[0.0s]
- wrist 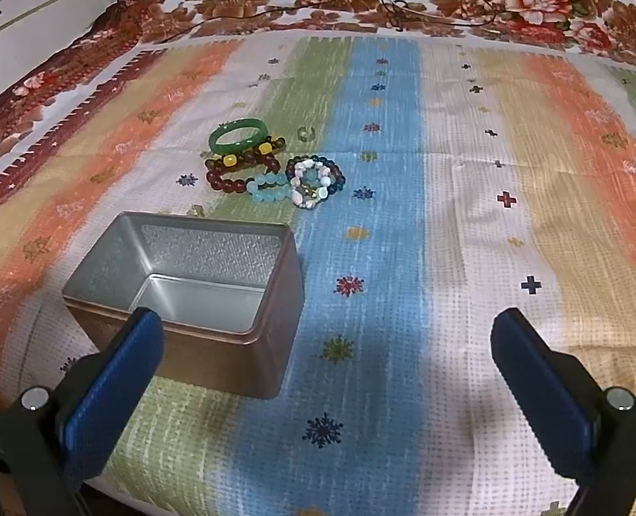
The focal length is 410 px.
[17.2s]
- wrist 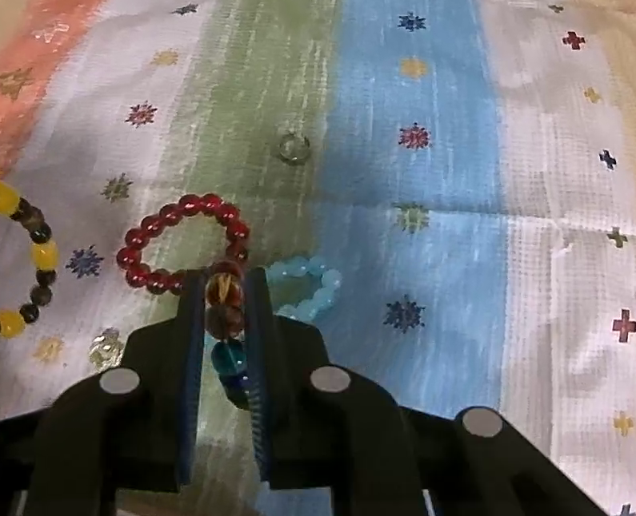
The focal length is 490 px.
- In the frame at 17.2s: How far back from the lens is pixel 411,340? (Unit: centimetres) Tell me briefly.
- About 26.1cm.
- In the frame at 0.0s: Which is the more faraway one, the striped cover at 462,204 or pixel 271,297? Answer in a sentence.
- My answer is the striped cover at 462,204.
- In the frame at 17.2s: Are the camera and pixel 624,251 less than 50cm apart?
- yes
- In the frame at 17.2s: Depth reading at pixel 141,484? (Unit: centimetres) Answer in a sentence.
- It's about 7.0cm away.
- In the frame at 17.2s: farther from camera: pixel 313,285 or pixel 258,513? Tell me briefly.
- Probably pixel 313,285.
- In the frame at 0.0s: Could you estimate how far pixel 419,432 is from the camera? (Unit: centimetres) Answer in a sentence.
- I'd estimate 22.2cm.
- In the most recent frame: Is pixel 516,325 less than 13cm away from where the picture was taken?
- no
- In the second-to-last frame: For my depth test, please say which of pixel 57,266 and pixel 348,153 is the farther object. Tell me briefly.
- pixel 348,153
